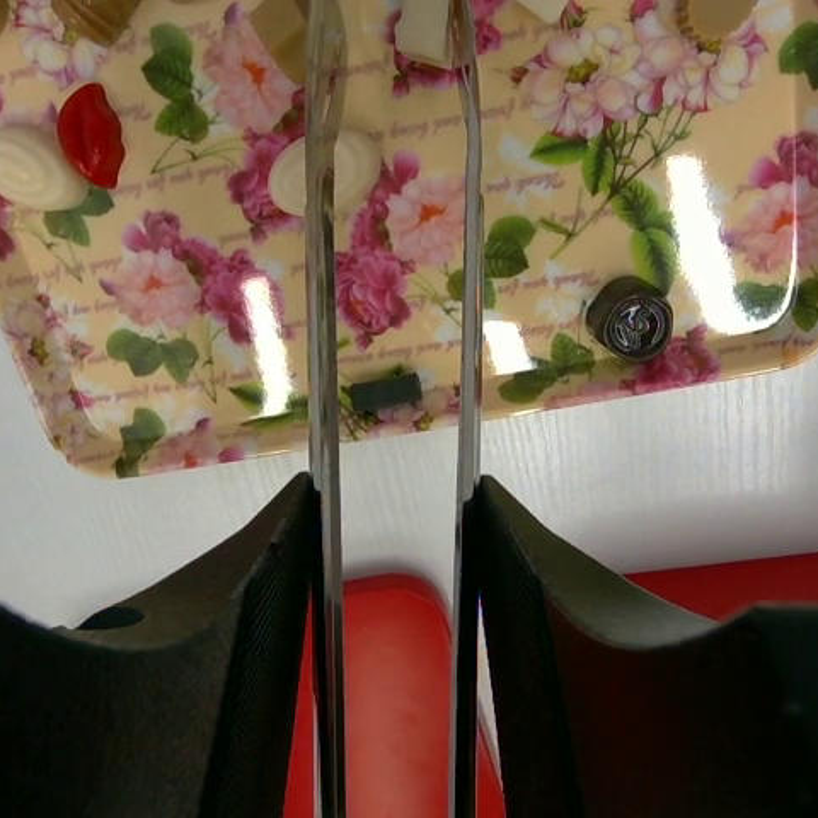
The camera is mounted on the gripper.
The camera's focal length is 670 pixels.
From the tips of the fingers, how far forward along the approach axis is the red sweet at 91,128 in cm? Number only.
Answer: 13.3
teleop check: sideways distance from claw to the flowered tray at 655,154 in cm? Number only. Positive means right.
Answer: 8.5
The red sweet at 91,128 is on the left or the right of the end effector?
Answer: left
